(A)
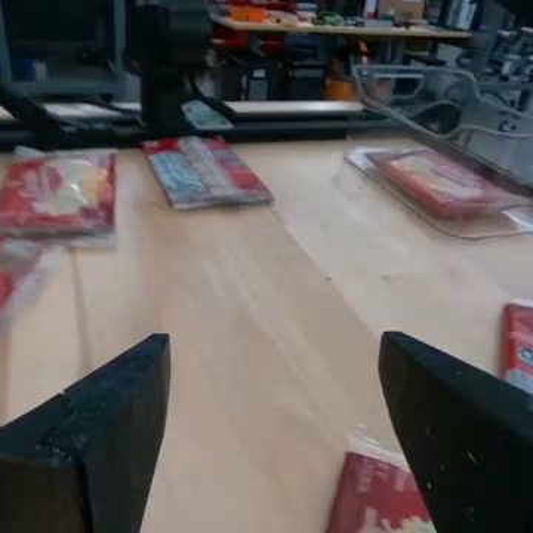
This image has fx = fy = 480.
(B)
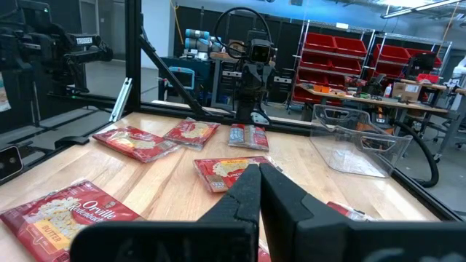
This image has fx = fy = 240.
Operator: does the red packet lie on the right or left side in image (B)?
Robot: left
